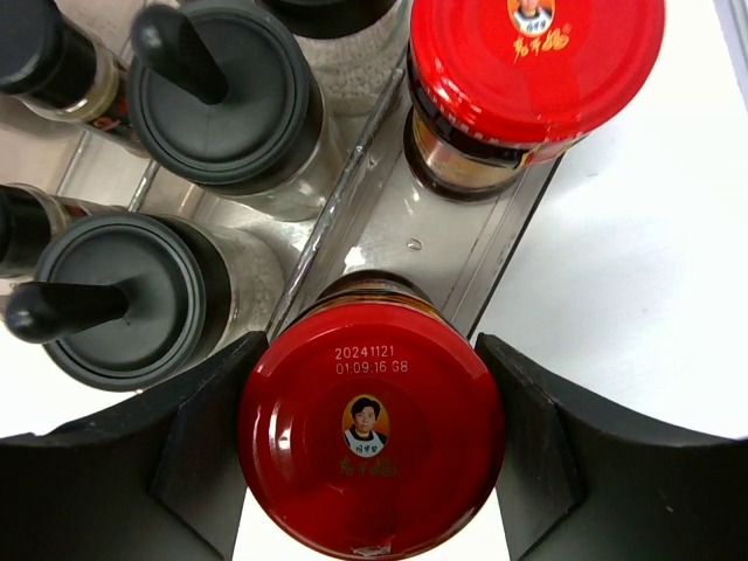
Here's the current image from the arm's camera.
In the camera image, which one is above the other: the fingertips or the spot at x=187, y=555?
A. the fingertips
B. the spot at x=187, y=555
A
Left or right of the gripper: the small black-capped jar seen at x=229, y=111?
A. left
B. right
A
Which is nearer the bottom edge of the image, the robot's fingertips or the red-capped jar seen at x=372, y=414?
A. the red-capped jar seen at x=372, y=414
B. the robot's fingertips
A
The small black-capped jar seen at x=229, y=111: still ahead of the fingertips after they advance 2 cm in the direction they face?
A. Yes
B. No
A
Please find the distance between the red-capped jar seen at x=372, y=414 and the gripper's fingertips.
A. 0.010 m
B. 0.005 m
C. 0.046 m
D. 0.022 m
C
